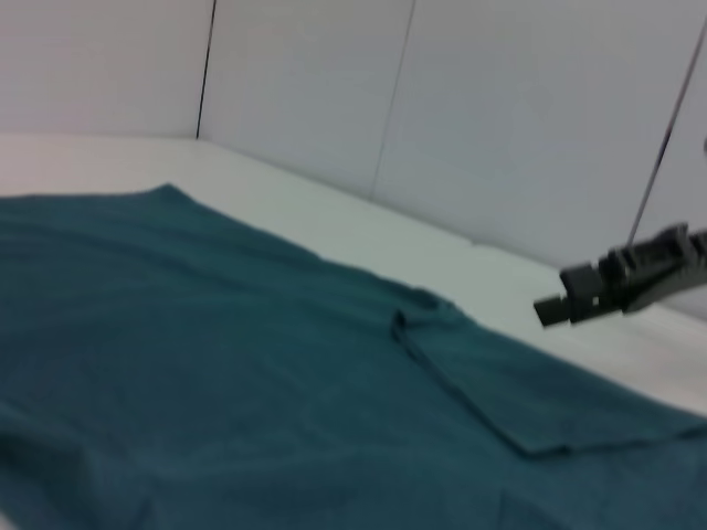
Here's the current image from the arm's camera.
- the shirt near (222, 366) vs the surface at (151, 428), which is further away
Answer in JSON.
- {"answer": "shirt near (222, 366)"}
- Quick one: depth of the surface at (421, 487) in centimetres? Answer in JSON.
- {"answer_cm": 37.3}
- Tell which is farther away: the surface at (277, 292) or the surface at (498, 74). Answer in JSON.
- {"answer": "surface at (498, 74)"}
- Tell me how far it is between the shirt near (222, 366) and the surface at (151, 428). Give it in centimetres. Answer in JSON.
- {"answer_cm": 8.7}
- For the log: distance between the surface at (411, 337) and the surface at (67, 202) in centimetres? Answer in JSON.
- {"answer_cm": 40.5}
